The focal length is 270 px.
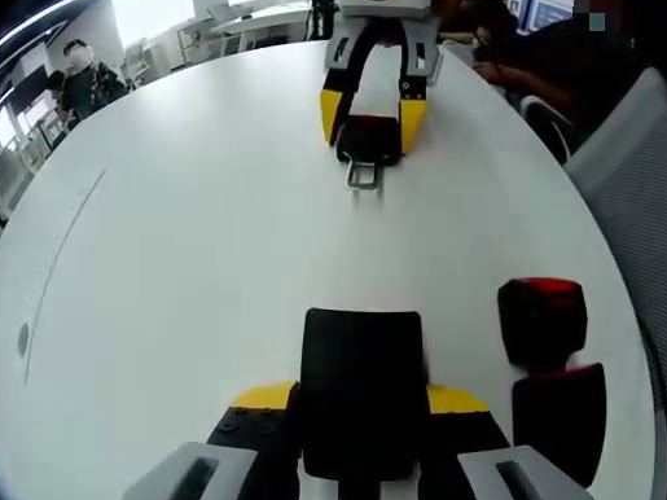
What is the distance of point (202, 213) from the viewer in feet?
0.637

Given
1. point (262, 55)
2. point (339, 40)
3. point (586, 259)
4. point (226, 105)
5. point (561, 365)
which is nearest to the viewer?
point (561, 365)

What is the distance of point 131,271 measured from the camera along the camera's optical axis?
16.9 cm

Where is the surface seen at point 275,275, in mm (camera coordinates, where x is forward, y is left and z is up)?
(160, 35, -15)

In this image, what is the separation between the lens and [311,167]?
21.2cm

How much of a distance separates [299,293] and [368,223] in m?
0.063

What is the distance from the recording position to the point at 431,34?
0.543 ft

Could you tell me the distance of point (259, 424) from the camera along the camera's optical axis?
7.1cm

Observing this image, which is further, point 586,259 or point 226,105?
point 226,105

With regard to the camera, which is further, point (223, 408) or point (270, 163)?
point (270, 163)

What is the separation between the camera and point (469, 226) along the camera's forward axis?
0.170 meters

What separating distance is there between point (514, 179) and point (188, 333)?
0.896 ft

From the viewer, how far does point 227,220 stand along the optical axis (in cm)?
18.7

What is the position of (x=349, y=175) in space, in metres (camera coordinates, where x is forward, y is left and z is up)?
(0.197, -0.011, 0.055)

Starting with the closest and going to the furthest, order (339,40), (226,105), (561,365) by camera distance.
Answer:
(561,365), (339,40), (226,105)

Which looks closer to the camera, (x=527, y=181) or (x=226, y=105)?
(x=527, y=181)

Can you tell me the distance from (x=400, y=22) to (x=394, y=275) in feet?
0.709

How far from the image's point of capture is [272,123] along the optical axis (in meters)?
0.260

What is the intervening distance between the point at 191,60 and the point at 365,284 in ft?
16.494

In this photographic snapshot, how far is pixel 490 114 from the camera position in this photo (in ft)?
0.859

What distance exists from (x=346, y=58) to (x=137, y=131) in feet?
1.094

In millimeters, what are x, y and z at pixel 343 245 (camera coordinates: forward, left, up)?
(168, -6, 3)

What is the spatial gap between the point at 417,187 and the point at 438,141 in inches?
2.80
